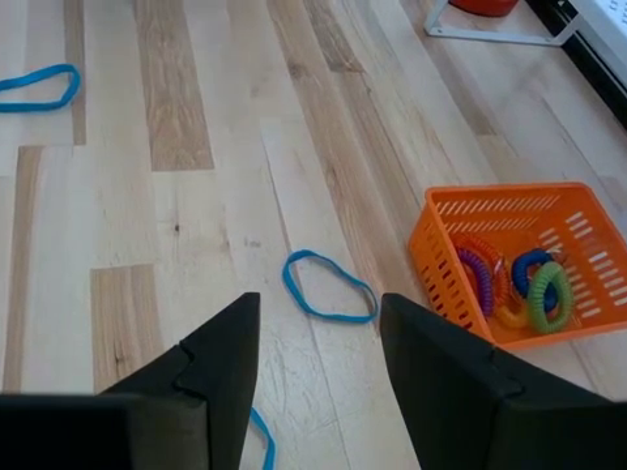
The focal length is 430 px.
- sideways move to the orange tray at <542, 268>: Right 7.0in.
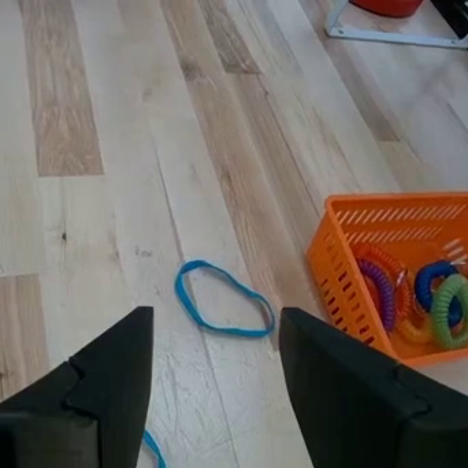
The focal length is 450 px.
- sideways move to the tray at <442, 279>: Right 7.4in.
